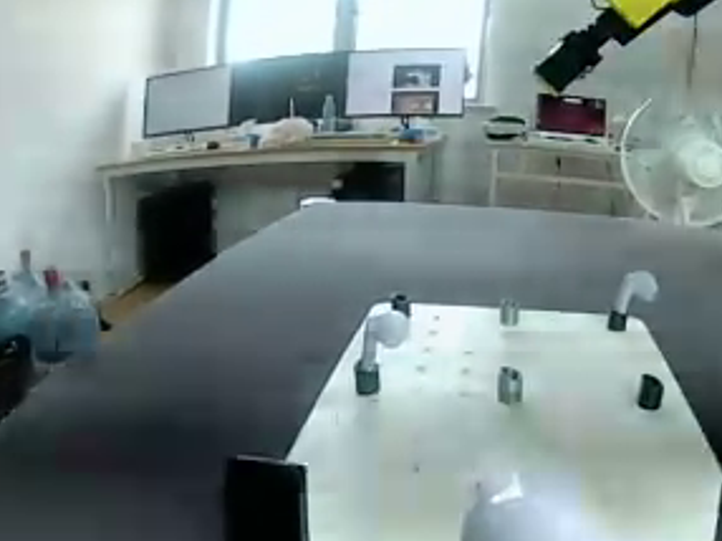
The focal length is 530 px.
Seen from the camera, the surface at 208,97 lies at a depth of 2702 mm.
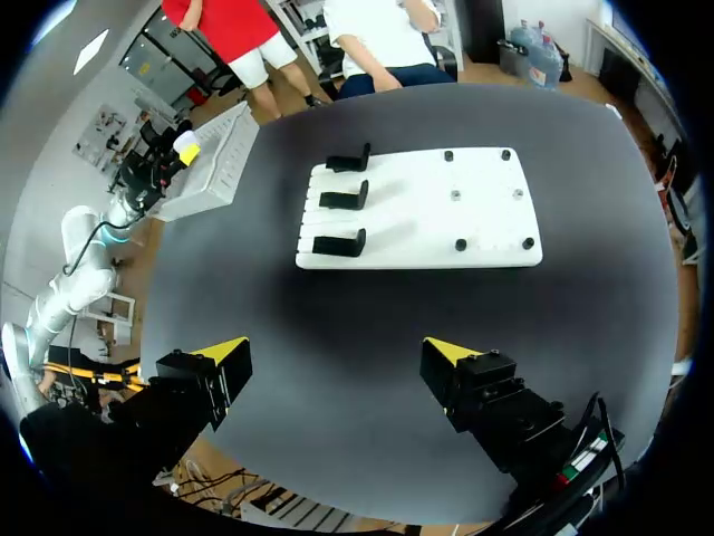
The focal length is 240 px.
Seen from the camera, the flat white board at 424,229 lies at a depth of 250 mm.
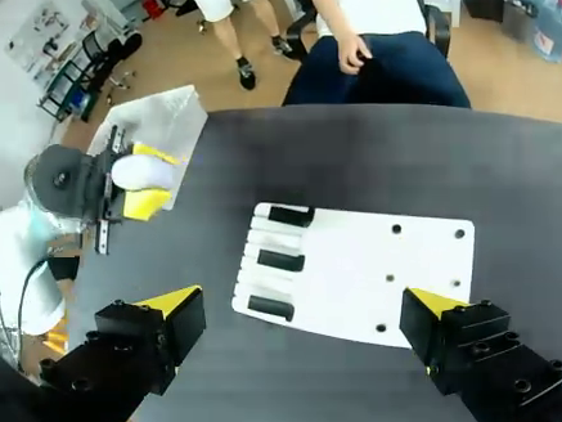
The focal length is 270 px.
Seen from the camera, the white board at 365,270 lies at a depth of 309 mm.
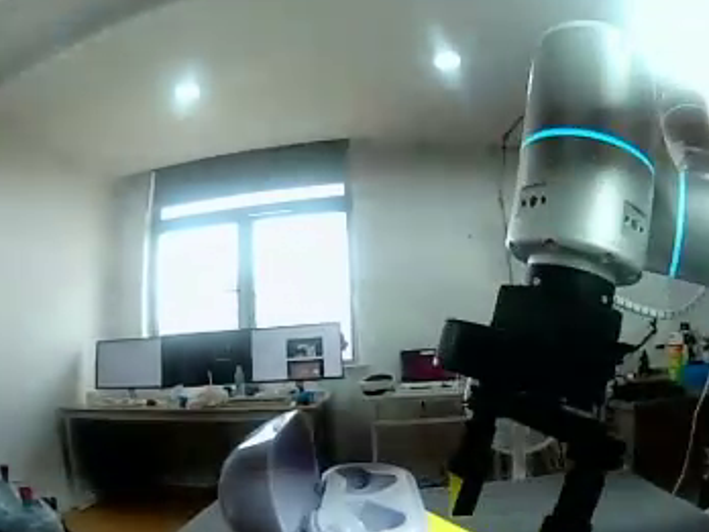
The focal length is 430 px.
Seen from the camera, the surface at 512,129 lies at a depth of 2901 mm.
